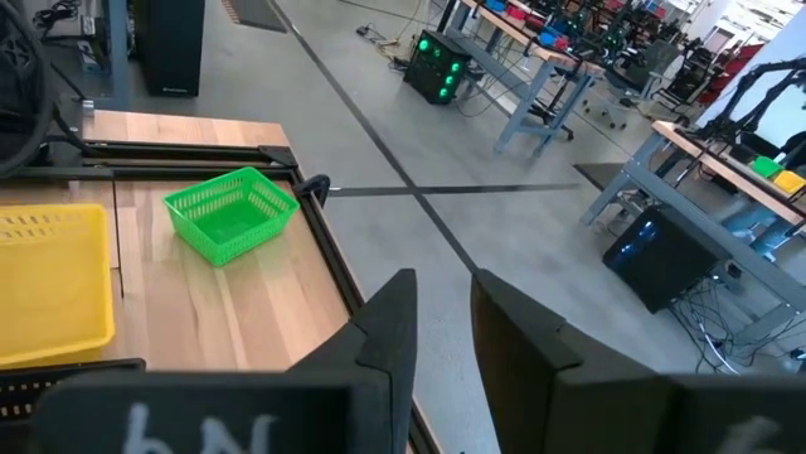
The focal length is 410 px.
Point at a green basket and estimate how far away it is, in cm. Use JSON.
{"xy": [231, 212], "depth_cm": 62.1}
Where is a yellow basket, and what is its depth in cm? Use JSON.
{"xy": [57, 322], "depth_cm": 38.0}
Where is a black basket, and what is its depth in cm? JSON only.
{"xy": [23, 382], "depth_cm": 29.7}
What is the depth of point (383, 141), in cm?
265.9
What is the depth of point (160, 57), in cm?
213.0
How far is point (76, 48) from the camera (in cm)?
195.8
